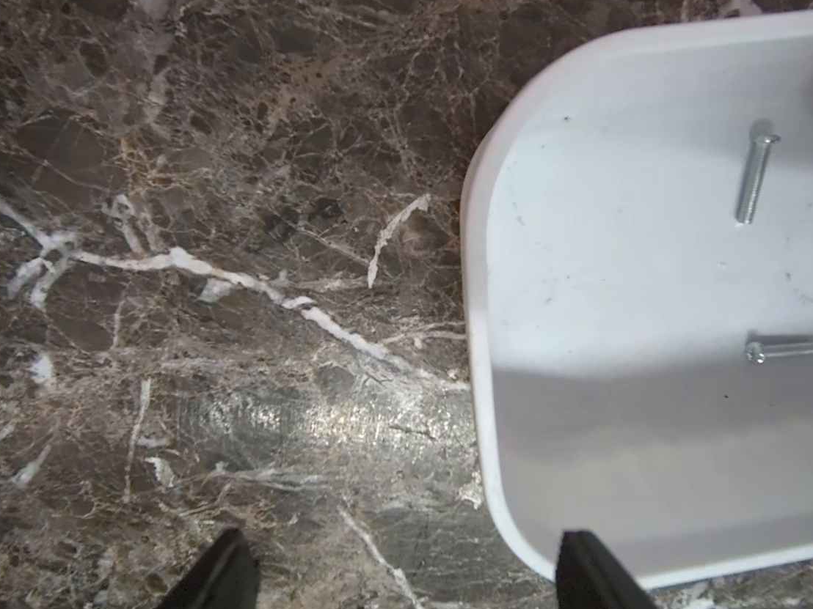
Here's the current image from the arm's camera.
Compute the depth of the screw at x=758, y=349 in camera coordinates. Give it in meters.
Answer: about 0.211 m
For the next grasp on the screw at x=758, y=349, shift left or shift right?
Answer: right
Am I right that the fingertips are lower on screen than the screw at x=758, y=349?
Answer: yes
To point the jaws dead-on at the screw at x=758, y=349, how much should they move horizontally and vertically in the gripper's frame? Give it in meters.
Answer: right: 0.150 m, down: 0.033 m
